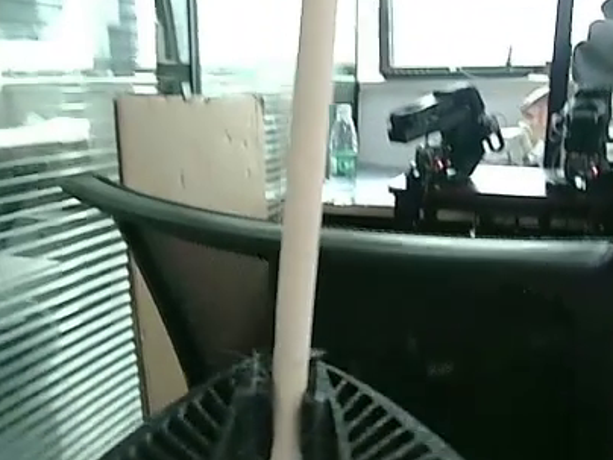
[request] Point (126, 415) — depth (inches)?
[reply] around 47.9 in
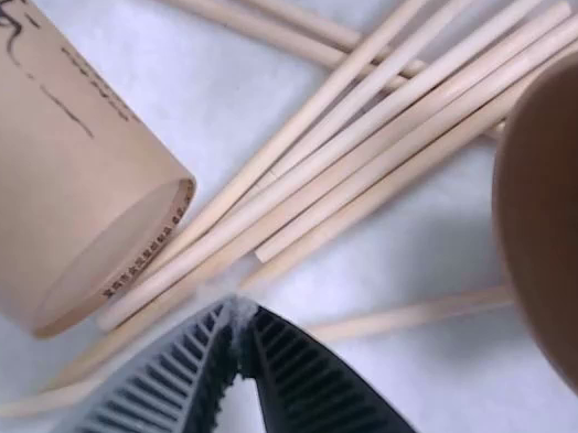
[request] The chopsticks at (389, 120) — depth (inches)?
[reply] around 5.4 in
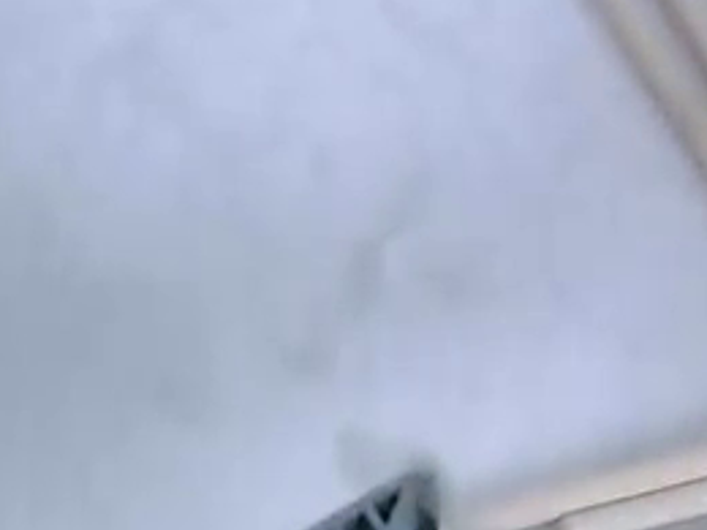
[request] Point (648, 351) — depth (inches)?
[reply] around 7.9 in
